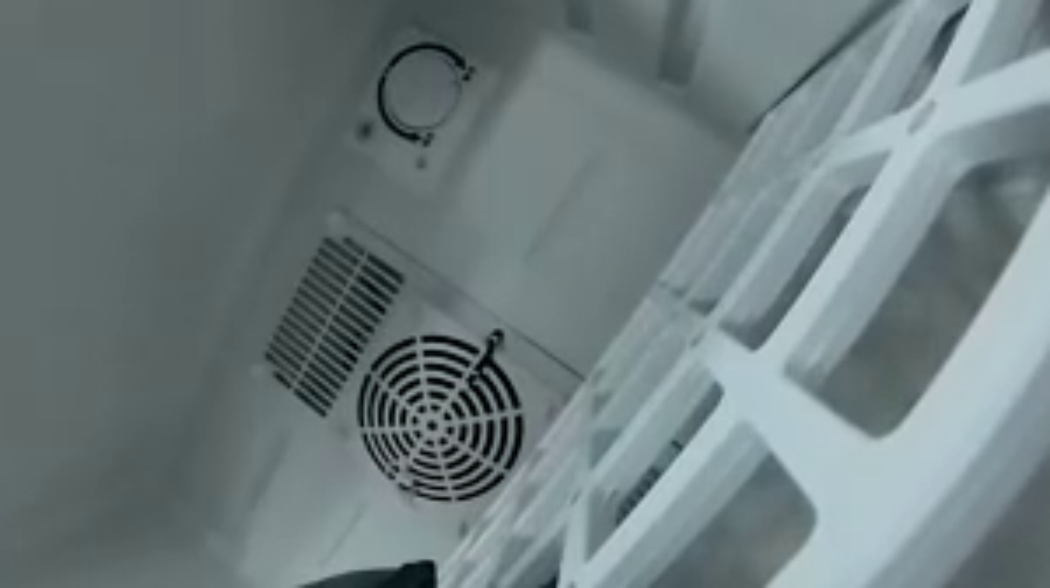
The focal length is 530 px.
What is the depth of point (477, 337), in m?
0.227
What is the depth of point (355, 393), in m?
0.247
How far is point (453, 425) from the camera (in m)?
0.230
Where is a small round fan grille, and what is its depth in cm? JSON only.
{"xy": [435, 407], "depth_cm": 23.3}
